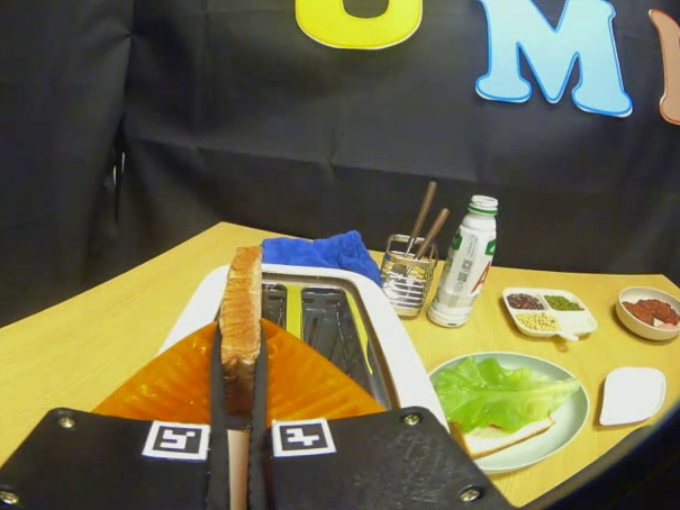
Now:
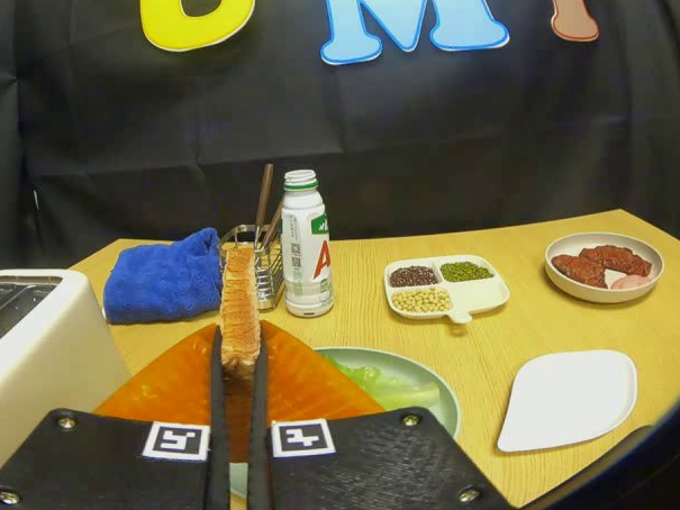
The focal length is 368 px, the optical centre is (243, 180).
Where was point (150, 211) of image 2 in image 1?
[260, 200]
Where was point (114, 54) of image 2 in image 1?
[255, 33]
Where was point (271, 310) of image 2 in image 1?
[414, 318]
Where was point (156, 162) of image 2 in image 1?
[285, 153]
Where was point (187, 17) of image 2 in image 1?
[347, 15]
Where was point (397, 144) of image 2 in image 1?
[521, 181]
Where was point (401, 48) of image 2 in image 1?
[547, 98]
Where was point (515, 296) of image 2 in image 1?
[598, 326]
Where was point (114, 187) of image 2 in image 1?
[227, 169]
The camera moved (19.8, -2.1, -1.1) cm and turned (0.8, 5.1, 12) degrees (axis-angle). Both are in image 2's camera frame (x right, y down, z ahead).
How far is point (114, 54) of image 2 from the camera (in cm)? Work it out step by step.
Same point in image 1: (255, 33)
Lens distortion: too large to triangulate
Estimated depth ≈ 80.0 cm
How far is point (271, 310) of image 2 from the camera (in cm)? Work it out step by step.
Same point in image 1: (414, 318)
Lens distortion: too large to triangulate
Estimated depth ≈ 46.2 cm
